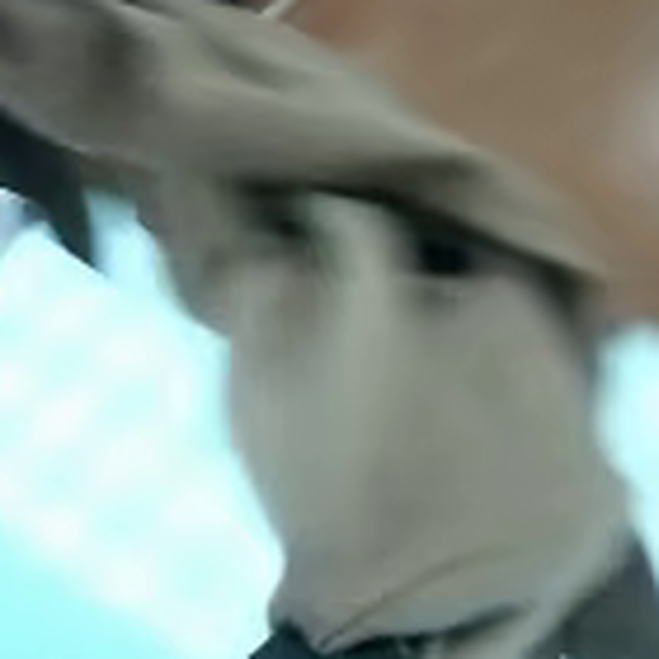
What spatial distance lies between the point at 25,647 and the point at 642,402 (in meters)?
0.462

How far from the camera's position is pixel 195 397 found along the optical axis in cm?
83.5

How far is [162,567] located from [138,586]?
0.021 metres

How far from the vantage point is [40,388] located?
87.6cm

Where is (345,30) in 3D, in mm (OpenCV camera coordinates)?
(16, -294, 1101)

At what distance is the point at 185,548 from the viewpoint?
0.754 metres

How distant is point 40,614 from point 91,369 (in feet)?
0.702

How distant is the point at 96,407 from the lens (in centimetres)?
85.1

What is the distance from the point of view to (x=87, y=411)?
850mm

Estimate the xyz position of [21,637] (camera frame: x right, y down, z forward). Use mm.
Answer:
(-216, 215, 736)

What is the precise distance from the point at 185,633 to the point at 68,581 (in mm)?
103

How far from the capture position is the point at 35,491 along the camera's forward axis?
0.812m

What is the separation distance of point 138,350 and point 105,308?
61 millimetres

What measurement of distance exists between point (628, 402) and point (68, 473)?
0.418 meters

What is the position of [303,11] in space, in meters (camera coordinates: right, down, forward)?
(-0.027, -0.322, 1.134)

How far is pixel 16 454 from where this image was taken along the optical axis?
0.839 metres

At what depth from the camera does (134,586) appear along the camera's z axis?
2.439ft

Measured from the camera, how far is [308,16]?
1128 millimetres
